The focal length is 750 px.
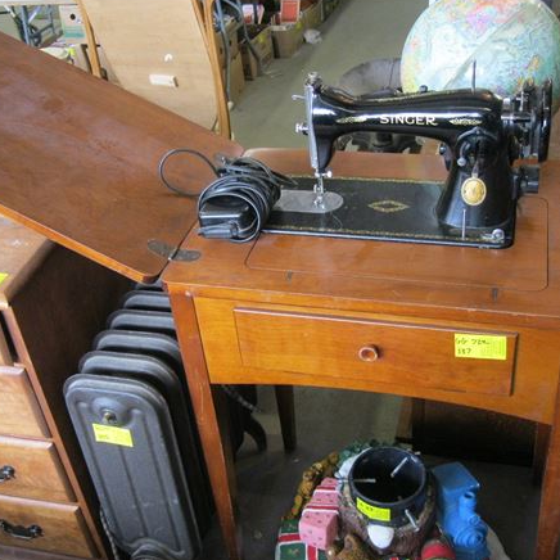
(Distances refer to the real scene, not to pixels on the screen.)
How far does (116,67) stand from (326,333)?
201cm

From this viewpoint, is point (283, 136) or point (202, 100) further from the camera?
point (283, 136)

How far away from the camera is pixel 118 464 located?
4.72 feet

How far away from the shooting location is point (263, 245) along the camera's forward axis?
1230mm

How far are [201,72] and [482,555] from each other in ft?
6.20

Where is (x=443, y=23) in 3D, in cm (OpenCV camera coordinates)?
(33, -51, 150)

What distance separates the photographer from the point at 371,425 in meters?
2.03

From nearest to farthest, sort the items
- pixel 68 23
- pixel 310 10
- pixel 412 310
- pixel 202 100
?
pixel 412 310 < pixel 202 100 < pixel 68 23 < pixel 310 10

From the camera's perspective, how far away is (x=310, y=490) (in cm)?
169

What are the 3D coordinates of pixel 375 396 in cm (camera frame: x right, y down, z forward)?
(27, 33, 213)

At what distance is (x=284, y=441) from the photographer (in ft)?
6.53

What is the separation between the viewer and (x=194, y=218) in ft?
4.42

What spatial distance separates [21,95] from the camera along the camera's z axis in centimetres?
145

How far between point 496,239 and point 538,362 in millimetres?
204

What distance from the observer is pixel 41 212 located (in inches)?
48.0

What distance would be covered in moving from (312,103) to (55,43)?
2.90m

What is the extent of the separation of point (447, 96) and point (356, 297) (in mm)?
350

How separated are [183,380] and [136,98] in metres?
0.63

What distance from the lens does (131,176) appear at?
1.42 m

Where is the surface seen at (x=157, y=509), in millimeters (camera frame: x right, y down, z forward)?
(-247, 463, 1513)

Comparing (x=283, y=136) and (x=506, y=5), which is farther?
(x=283, y=136)

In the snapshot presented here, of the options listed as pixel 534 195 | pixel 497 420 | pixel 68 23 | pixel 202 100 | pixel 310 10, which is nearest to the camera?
pixel 534 195
